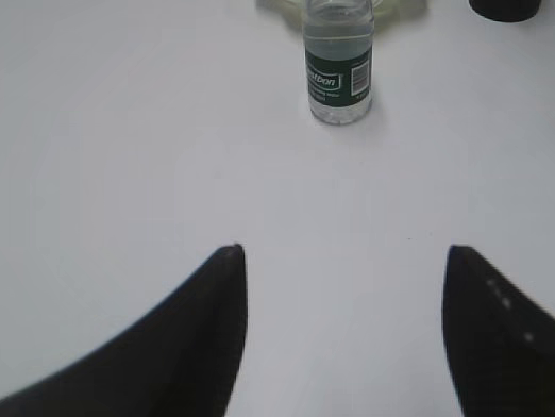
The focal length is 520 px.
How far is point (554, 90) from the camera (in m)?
0.504
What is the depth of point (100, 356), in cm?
7.5
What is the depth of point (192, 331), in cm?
8.3
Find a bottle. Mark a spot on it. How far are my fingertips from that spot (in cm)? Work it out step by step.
Where the fingertips would meet: at (341, 281), depth ≈ 12.0 cm
Bottle: at (337, 10), depth ≈ 39.5 cm
Forward = object depth - fingertip depth = 39.5 - 12.0 = 27.5 cm
Right of the fingertips ≈ 0.2 cm
Down from the fingertips ≈ -13.3 cm
Straight-line distance = √(forward² + right² + down²) = √(27.5² + 0.2² + (-13.3)²) = 30.5 cm
